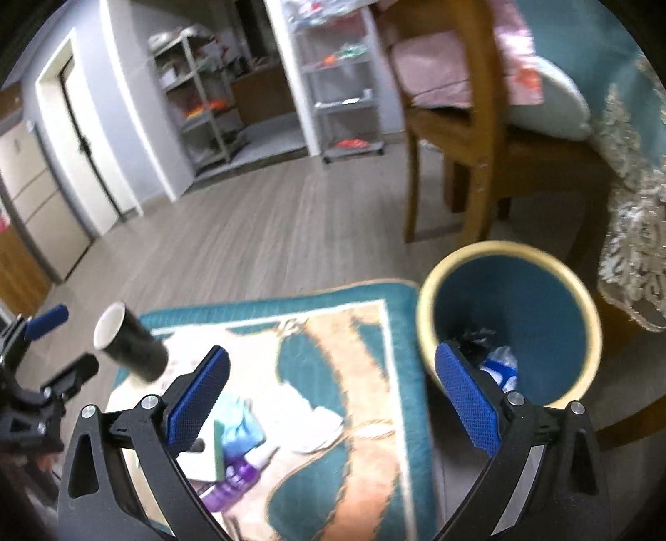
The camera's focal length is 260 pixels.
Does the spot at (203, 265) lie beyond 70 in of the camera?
No
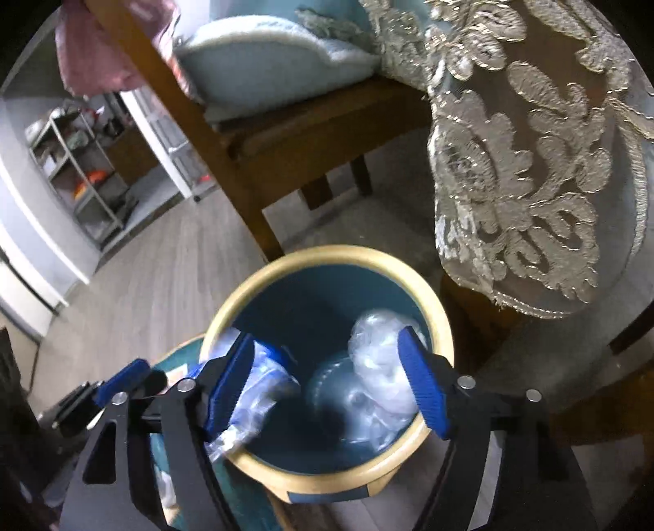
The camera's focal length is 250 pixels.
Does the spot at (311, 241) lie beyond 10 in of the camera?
Yes
